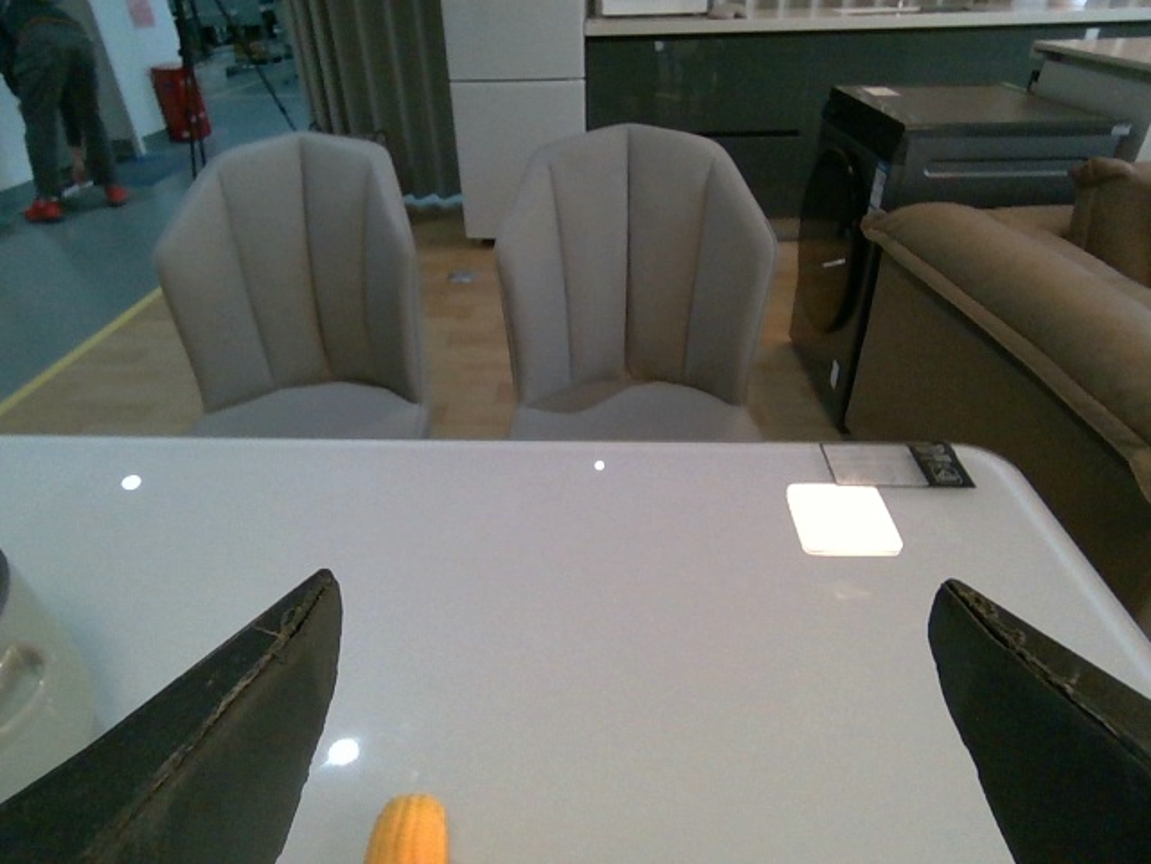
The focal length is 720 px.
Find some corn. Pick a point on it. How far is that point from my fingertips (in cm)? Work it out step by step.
Where the fingertips would meet: pixel (632, 601), depth ~ 10.0 cm
Corn: pixel (409, 834), depth ~ 36.9 cm
Forward = object depth - fingertip depth = 36.9 - 10.0 = 26.9 cm
Right of the fingertips ~ -9.4 cm
Down from the fingertips ~ 18.2 cm
Total distance = sqrt(forward**2 + right**2 + down**2) = sqrt(26.9**2 + (-9.4)**2 + 18.2**2) = 33.8 cm
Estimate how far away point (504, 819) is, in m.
0.426
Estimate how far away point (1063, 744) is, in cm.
7.6
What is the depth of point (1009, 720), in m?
0.084
